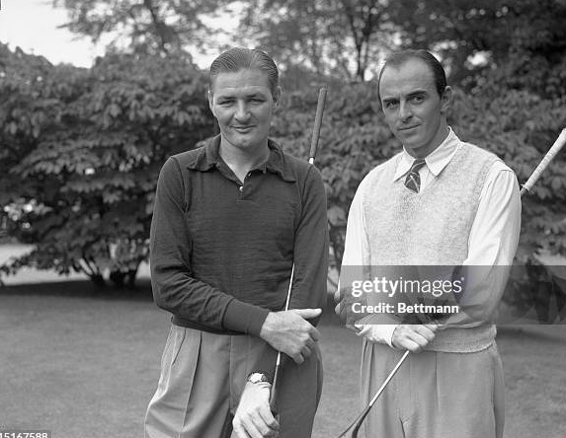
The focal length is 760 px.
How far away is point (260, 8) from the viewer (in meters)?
15.9

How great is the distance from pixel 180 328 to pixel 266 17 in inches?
564

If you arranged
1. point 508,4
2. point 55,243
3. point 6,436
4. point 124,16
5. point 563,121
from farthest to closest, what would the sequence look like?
point 124,16, point 508,4, point 55,243, point 563,121, point 6,436

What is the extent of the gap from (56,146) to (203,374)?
22.5ft

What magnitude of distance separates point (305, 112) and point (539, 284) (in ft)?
9.63

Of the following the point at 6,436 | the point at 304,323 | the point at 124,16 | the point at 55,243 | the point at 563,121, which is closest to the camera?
the point at 304,323

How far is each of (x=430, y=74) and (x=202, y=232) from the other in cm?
81

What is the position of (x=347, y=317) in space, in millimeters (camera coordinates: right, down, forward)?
(192, 294, 2278)

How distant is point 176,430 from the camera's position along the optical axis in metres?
2.13

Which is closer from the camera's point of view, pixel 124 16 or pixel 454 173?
pixel 454 173

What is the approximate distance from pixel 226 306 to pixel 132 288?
26.5 feet

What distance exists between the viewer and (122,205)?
889 cm

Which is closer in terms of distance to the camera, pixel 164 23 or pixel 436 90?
pixel 436 90

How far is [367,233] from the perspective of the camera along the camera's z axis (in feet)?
7.57

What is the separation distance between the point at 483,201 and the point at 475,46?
11975 mm

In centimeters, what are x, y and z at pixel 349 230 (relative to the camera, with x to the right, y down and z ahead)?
(21, 4, 236)

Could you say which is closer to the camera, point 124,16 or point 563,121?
point 563,121

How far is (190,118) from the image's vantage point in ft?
27.6

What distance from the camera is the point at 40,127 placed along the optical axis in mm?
8443

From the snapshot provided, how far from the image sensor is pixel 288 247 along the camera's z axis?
2.17 m

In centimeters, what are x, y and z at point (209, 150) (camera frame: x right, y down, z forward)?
(-21, -20, 221)

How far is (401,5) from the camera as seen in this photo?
1475 centimetres

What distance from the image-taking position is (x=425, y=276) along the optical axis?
2152mm
